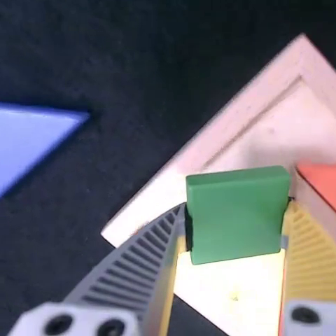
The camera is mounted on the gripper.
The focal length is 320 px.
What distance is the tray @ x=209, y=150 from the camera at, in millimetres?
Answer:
around 133 mm
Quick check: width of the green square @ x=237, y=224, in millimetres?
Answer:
around 37 mm
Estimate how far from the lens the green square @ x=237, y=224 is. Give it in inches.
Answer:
around 5 in
